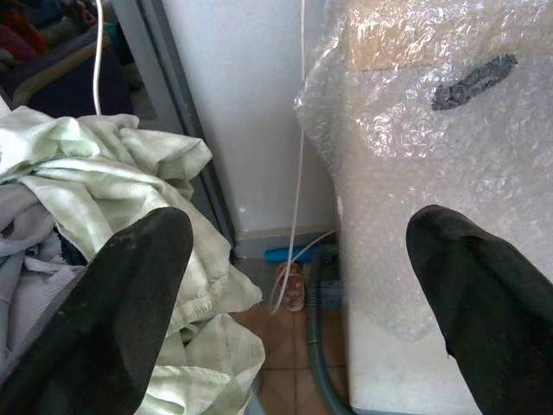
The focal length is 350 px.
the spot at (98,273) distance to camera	6 centimeters
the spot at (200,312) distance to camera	27 centimeters
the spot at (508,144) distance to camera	26 centimeters
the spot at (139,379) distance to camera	7 centimeters
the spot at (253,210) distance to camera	97 centimeters
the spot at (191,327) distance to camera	27 centimeters
